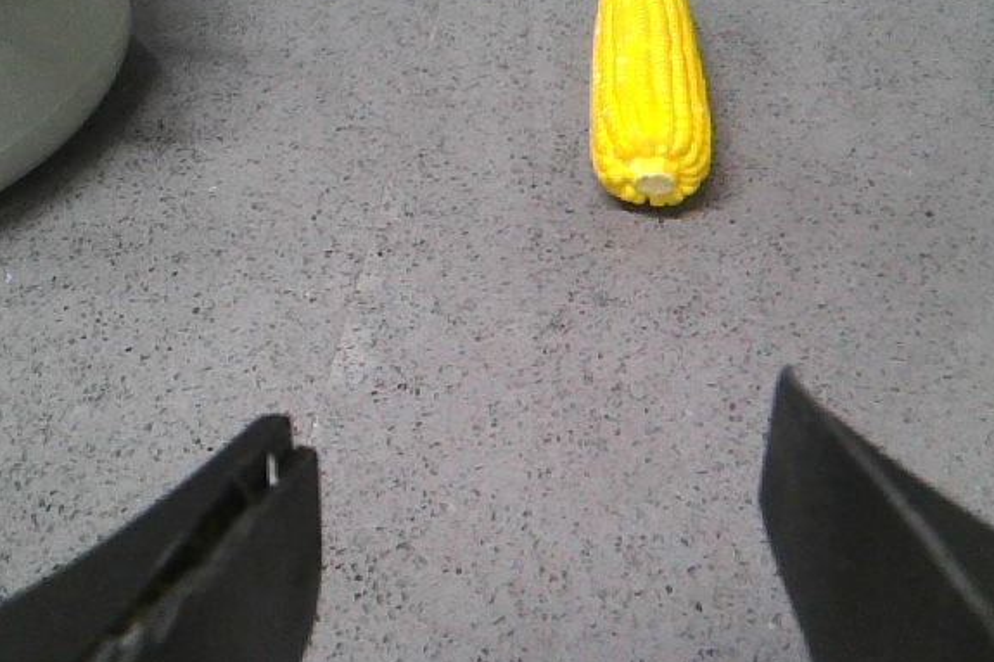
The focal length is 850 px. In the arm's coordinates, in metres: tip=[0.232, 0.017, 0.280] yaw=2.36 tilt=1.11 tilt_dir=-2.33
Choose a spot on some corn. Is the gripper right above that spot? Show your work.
Corn: pixel (652, 121)
Where the gripper would land: below the image
Offset right in the image ≈ 0.046 m
Offset up in the image ≈ 0.215 m
Image right, in the arm's axes = (cos(yaw), sin(yaw)) = (cos(2.36), sin(2.36)) = (-0.710, 0.704)
Image up, in the arm's axes = (-sin(yaw), cos(yaw)) = (-0.704, -0.710)
Move = offset right × image right + offset up × image up = 0.046 × (-0.710, 0.704) + 0.215 × (-0.704, -0.710) = (-0.184, -0.120) m
New position = tip + move = (0.232, 0.017) + (-0.184, -0.120) = (0.048, -0.103) m
Length of the move = √((-0.184)² + (-0.120)²) = 0.220 m
Lined up (within 0.02 m)? 0.220 ≥ 0.02, so no
